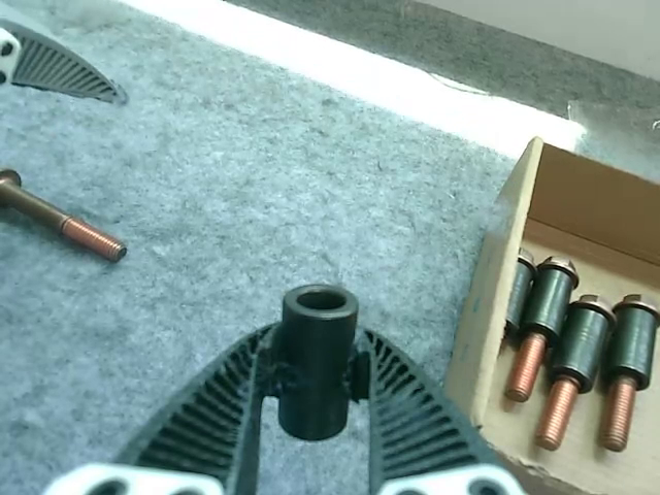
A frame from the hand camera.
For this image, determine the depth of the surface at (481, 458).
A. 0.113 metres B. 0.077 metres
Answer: B
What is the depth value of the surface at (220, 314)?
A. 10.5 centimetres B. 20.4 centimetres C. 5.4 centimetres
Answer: B
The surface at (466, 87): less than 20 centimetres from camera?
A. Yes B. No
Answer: B
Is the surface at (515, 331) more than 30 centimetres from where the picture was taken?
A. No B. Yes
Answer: A
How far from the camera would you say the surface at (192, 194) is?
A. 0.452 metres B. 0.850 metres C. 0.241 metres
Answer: C
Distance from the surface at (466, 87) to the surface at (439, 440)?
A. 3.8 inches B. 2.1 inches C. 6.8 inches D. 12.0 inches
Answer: D
